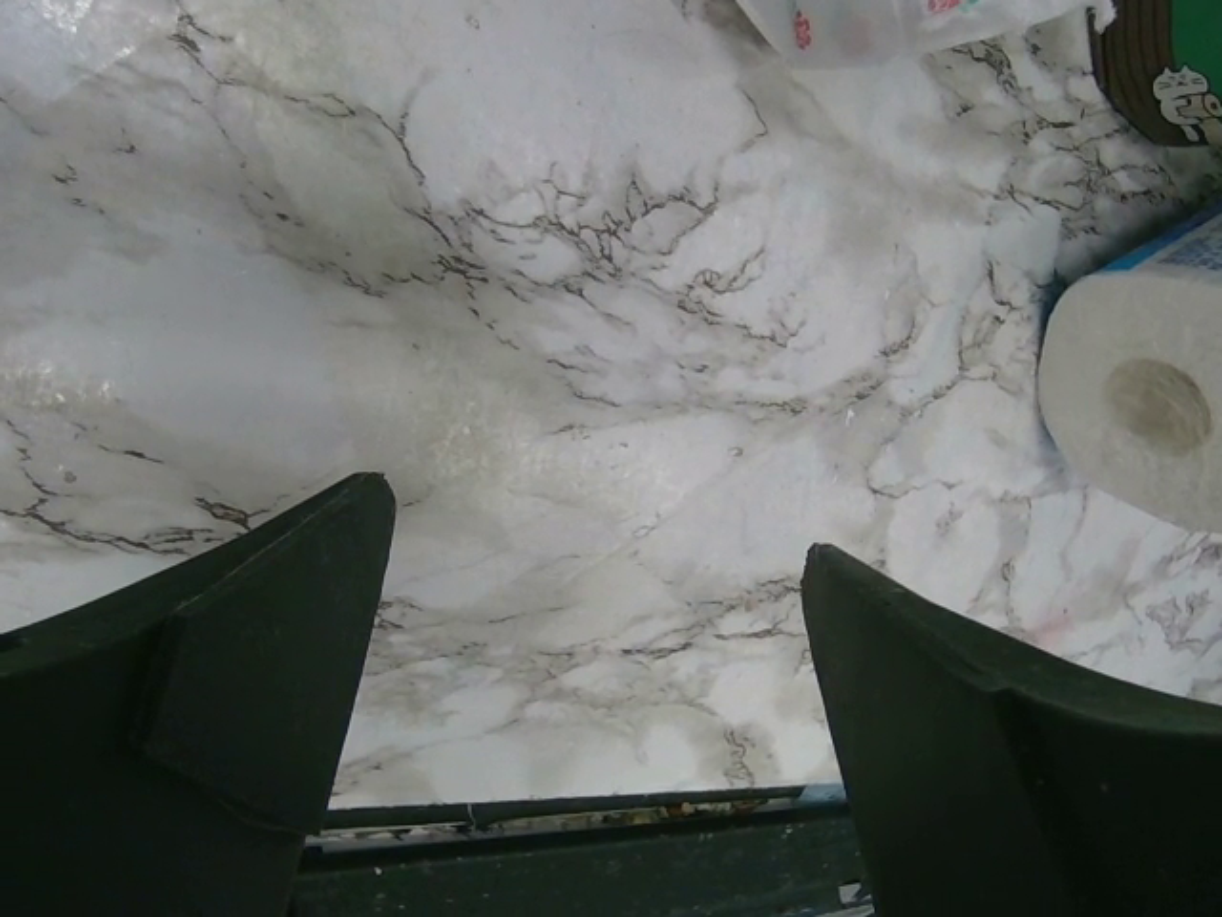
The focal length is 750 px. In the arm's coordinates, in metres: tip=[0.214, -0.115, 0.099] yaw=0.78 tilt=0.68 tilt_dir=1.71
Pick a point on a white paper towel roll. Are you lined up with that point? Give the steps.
White paper towel roll: pixel (1131, 363)
Going straight down, the gripper lands at: (467, 439)
Gap right in the image ≈ 0.242 m
Gap up in the image ≈ 0.009 m
Image right, in the arm's axes = (cos(yaw), sin(yaw)) = (cos(0.78), sin(0.78)) = (0.711, 0.703)
Image up, in the arm's axes = (-sin(yaw), cos(yaw)) = (-0.703, 0.711)
Move = gap right · image right + gap up · image up = 0.242 · (0.711, 0.703) + 0.009 · (-0.703, 0.711) = (0.166, 0.177) m
Goal = tip + move = (0.214, -0.115) + (0.166, 0.177) = (0.380, 0.062) m
Distance to move = √(0.166² + 0.177²) = 0.243 m
Lined up (within 0.02 m)? 0.243 ≥ 0.02, so no
